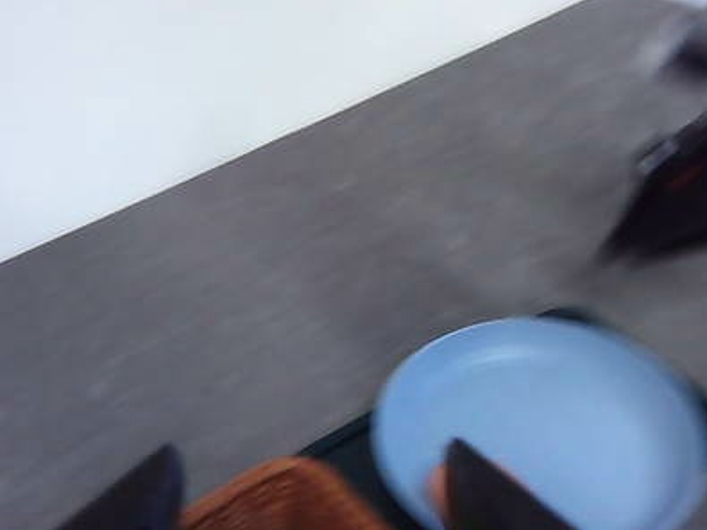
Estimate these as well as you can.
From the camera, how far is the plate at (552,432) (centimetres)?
56.6 centimetres
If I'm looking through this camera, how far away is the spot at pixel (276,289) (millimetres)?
724 millimetres
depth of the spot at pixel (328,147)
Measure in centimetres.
91.2 centimetres
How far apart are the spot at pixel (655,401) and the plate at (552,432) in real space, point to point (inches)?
3.0 inches
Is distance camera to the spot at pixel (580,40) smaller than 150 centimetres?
Yes
